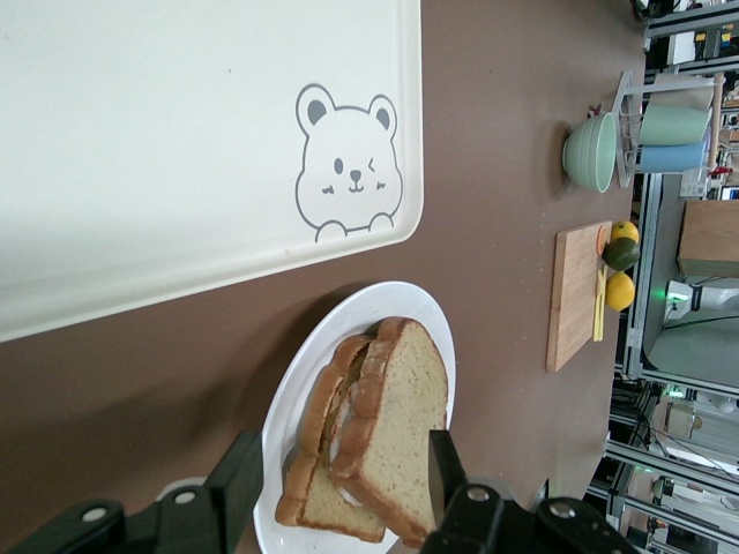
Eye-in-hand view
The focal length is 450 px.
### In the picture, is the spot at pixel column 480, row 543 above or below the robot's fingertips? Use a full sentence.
The spot at pixel column 480, row 543 appears below the robot's fingertips in the picture.

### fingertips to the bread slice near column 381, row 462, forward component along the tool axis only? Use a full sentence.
Looking down the gripper's axis, the fingertips are behind the bread slice near column 381, row 462 by 10.2 centimetres.

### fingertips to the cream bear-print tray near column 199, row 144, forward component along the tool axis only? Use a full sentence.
Looking down the gripper's axis, the fingertips are behind the cream bear-print tray near column 199, row 144 by 7.3 centimetres.

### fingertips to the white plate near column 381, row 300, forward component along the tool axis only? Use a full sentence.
Looking down the gripper's axis, the fingertips are behind the white plate near column 381, row 300 by 16.2 centimetres.

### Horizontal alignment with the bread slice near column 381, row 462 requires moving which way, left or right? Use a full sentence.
To grasp the bread slice near column 381, row 462, the jaws have to slide right.

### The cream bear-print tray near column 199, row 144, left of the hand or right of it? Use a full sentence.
To center on the cream bear-print tray near column 199, row 144, the arm must translate left.

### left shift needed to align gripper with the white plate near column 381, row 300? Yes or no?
no

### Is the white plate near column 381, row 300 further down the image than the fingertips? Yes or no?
No.

